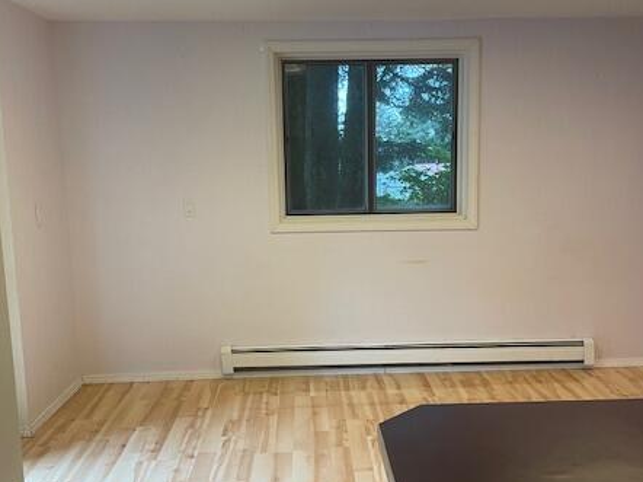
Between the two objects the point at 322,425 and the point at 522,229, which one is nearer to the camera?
the point at 322,425

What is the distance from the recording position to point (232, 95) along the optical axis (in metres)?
3.92

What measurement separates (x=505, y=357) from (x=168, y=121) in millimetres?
2538

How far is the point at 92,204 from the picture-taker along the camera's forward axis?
3979 millimetres

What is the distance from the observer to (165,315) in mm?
4076

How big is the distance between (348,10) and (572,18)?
1368 mm

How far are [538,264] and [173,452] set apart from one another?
2444 mm

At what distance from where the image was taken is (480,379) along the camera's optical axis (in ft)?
13.2

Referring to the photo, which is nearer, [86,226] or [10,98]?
[10,98]

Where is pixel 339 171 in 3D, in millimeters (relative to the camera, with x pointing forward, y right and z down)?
(4133, 116, -437)

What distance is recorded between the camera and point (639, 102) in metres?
3.94

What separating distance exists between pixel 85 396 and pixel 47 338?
18.8 inches

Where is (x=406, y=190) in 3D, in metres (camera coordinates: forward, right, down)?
(4.17, 0.54, -0.32)

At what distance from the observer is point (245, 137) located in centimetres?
395

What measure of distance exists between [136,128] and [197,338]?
1326mm

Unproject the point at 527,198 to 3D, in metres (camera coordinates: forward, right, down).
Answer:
(4.02, 1.27, -0.26)

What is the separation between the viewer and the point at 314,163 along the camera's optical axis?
4.12m

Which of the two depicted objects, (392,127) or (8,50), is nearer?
(8,50)

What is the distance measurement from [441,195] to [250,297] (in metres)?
1.37

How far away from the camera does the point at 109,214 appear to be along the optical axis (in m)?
3.98

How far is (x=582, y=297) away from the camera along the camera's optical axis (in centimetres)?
410
